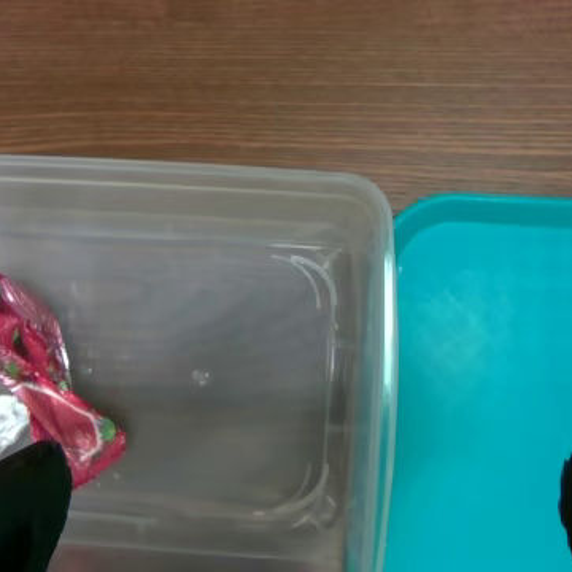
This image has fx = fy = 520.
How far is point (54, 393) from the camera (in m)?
0.27
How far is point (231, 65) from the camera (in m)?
0.33
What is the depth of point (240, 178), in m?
0.22
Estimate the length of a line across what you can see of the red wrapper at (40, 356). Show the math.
Physical size ≈ 4.1 cm
Edges: (2, 380), (63, 342)
Apparent size = sqrt((63 - 2)^2 + (380 - 342)^2) = 72 px
